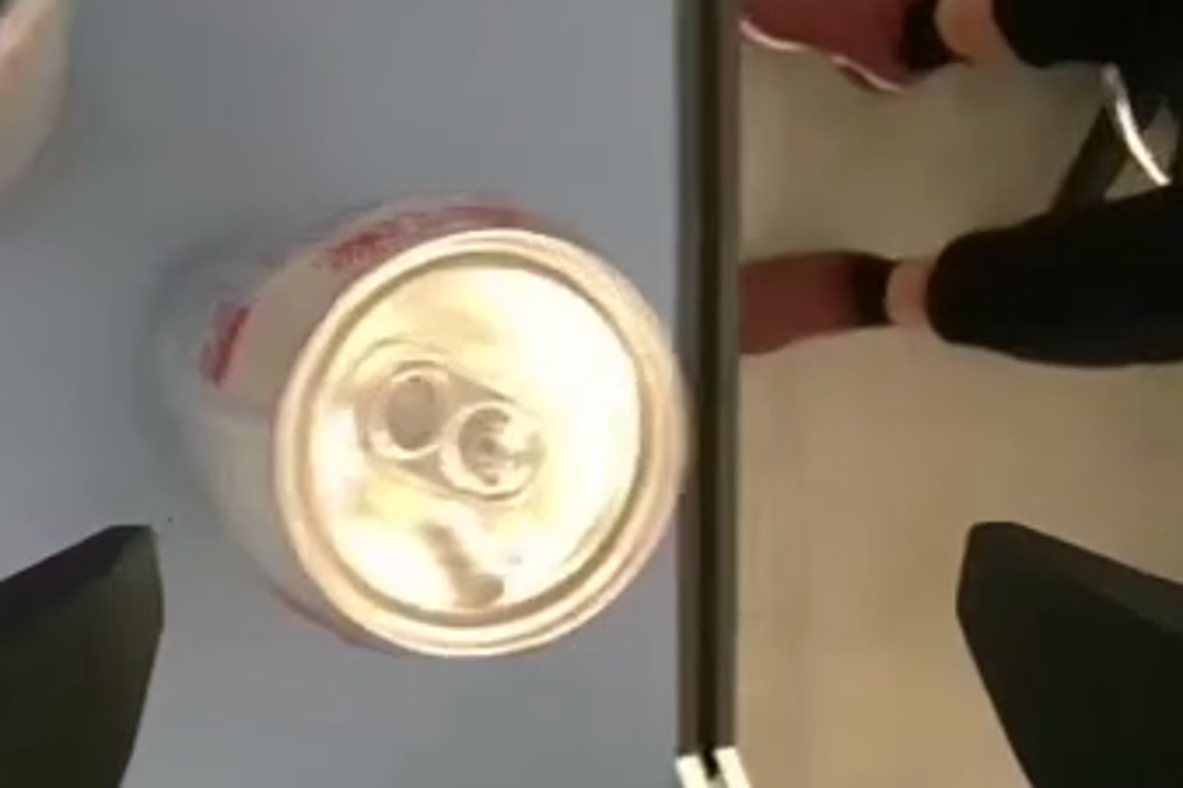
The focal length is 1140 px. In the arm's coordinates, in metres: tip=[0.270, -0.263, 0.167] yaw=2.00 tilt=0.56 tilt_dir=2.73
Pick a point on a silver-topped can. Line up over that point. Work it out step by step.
Silver-topped can: pixel (467, 439)
Going straight down, the gripper lands at: (413, 533)
Gap right in the image ~ 0.007 m
Gap up in the image ~ 0.012 m
Image right, in the arm's axes = (cos(yaw), sin(yaw)) = (cos(2.00), sin(2.00)) = (-0.416, 0.909)
Image up, in the arm's axes = (-sin(yaw), cos(yaw)) = (-0.909, -0.416)
Move = gap right * image right + gap up * image up = 0.007 * (-0.416, 0.909) + 0.012 * (-0.909, -0.416) = (-0.014, 0.001) m
New position = tip + move = (0.270, -0.263) + (-0.014, 0.001) = (0.256, -0.262) m
Length of the move = sqrt((-0.014)**2 + 0.001**2) = 0.014 m
Lined up to begin with (within 0.02 m)? 0.014 < 0.02, so yes
